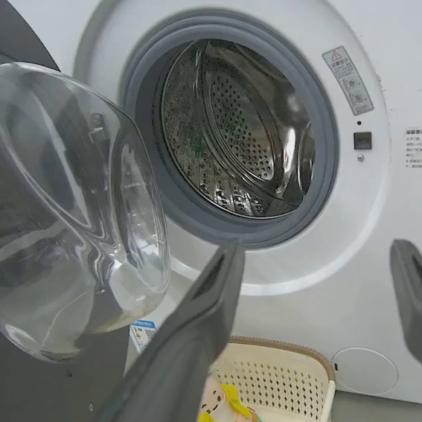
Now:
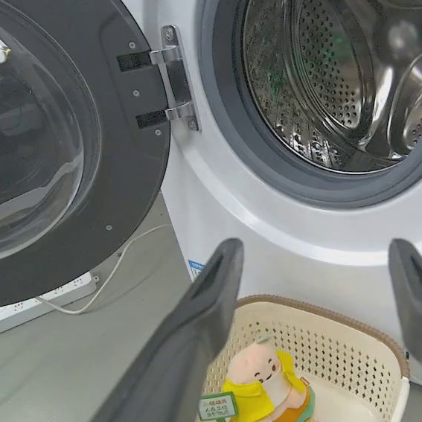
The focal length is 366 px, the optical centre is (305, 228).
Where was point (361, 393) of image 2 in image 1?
[302, 410]
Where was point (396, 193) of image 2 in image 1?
[300, 229]
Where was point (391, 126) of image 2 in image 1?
[300, 175]
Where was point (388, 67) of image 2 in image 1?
[290, 128]
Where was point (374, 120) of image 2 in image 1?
[286, 172]
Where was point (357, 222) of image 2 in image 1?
[275, 257]
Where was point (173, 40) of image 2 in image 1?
[100, 124]
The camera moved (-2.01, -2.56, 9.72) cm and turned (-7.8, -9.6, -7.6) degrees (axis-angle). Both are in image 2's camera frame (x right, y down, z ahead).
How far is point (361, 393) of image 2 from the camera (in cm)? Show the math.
In image 1: (302, 410)
Lens distortion: small
Without the rotation = (302, 410) rotated by (7.8, 9.6, 7.6) degrees = (342, 355)
Shift in y = 355 − 393 = -38 px
Pixels from centre = 355 − 228 = 127 px
Depth = (focal length × move down − pixels from centre × move ahead) ÷ shift = (366 × (-2.56) − 127 × 9.72) ÷ (-38) = (-936.96 − 1234.44) ÷ (-38) = -2171.4 ÷ (-38) = 57.1 cm
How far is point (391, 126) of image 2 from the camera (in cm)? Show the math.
In image 1: (300, 175)
Lens distortion: small
Without the rotation = (300, 175) rotated by (7.8, 9.6, 7.6) degrees = (373, 126)
Shift in x = 373 − 391 = -18 px
Pixels from centre = 373 − 305 = 68 px
Depth = (focal length × move right − pixels from centre × move ahead) ÷ shift = (366 × (-2.01) − 68 × 9.72) ÷ (-18) = (-735.66 − 660.96) ÷ (-18) = -1396.62 ÷ (-18) = 77.6 cm
